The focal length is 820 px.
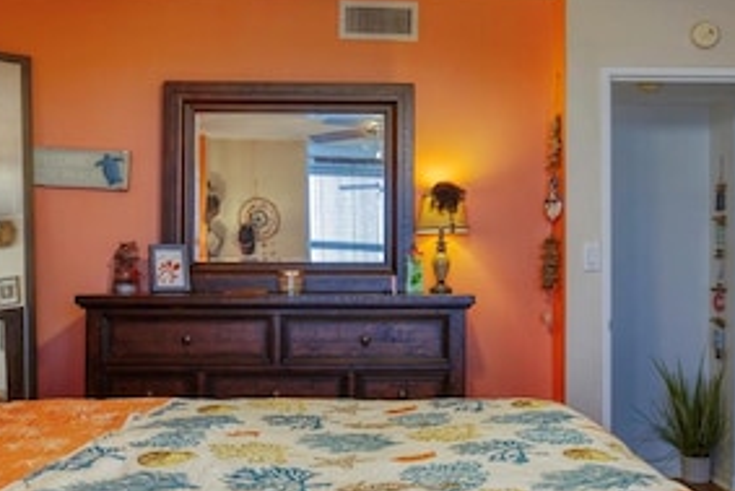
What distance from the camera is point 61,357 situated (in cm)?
378

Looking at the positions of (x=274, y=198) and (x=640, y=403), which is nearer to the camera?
(x=274, y=198)

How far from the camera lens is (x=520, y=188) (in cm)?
377

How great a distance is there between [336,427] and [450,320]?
1282 mm

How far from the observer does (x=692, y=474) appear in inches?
175

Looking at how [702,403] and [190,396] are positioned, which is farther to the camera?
[702,403]

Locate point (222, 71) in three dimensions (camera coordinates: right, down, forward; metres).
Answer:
(-0.65, -0.79, 3.78)

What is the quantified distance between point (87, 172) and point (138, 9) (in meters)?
0.77

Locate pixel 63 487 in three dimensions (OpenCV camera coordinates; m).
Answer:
(-0.54, 0.43, 1.50)

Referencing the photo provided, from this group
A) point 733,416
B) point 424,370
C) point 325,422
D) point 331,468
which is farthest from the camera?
point 733,416

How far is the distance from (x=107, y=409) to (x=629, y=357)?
10.5ft

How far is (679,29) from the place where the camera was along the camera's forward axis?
11.5 feet

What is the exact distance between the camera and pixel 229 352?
10.9 feet

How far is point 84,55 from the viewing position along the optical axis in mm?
3788

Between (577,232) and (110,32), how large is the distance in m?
2.27

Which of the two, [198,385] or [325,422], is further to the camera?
[198,385]

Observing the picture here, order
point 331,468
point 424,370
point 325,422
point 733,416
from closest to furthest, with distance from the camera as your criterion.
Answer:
point 331,468
point 325,422
point 424,370
point 733,416

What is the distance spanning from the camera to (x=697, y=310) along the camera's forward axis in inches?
179

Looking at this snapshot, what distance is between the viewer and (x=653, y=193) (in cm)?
456

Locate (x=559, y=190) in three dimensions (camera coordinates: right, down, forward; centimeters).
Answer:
(86, -24, 360)

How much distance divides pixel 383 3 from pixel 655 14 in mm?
1205

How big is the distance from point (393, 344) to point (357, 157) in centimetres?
93

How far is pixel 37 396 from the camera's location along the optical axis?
3759 mm
